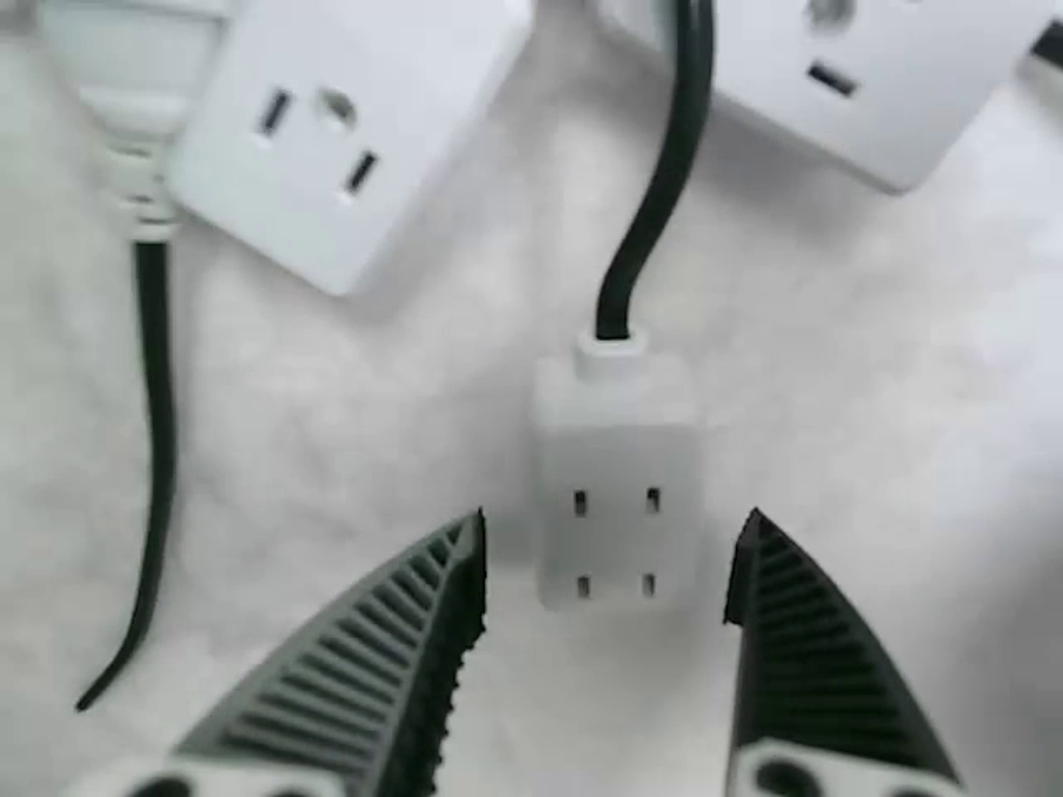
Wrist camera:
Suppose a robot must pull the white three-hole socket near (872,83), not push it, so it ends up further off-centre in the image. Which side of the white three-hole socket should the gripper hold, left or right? right
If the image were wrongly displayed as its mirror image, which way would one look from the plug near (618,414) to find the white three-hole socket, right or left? left
